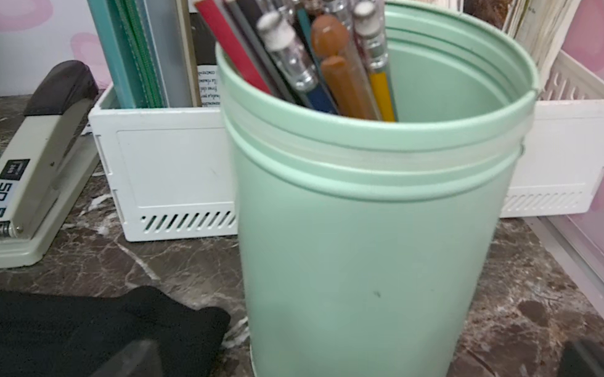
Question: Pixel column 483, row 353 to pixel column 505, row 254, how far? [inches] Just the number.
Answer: 3.0

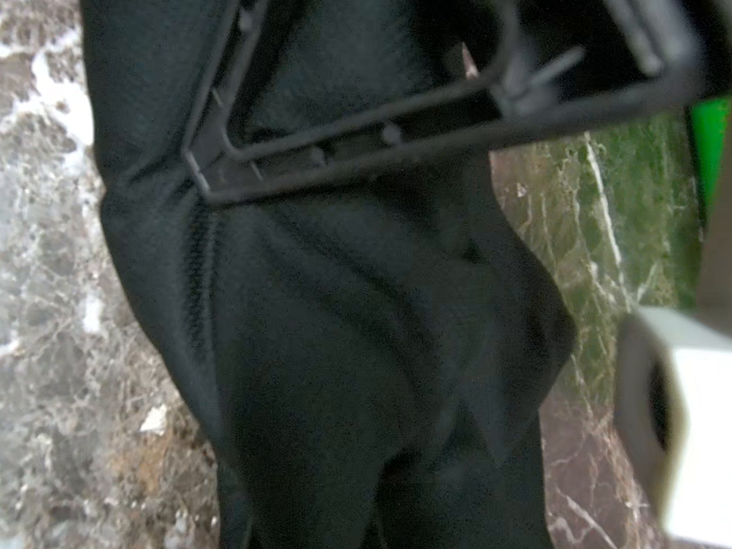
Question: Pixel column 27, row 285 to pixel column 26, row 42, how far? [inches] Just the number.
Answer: 2.5

